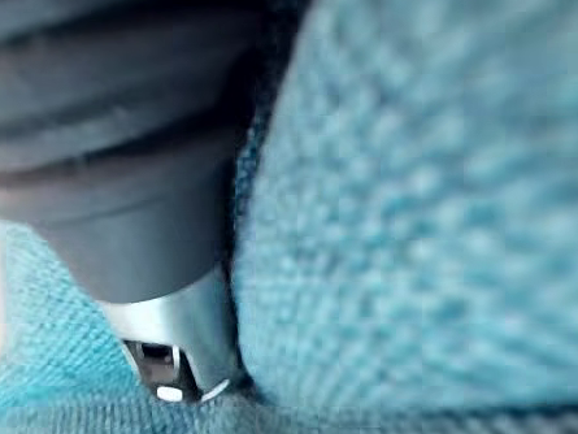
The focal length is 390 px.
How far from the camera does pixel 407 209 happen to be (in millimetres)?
54

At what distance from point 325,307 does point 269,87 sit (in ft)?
0.117

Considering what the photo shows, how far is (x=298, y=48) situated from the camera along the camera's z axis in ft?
0.186

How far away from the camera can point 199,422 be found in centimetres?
7.9

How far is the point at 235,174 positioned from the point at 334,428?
0.045 m

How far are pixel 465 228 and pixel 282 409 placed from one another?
0.047m

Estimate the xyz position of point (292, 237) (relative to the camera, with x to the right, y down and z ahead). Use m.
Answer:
(0.001, 0.003, 0.062)

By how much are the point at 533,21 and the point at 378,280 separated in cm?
3.6

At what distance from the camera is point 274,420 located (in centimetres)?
7.2

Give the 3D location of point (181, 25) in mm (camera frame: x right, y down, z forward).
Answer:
(-14, -24, 49)

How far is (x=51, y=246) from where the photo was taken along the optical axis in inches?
2.44

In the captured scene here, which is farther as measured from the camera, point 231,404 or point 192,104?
point 231,404

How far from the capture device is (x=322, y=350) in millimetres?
63

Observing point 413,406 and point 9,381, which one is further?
point 9,381

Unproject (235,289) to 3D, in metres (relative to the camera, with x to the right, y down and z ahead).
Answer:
(-0.010, 0.014, 0.075)

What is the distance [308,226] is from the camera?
0.061m

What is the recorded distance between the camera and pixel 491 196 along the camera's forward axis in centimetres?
5.0

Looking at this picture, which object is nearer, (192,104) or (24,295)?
(192,104)

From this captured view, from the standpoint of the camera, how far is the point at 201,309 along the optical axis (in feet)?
0.242

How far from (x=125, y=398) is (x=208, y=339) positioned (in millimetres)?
30
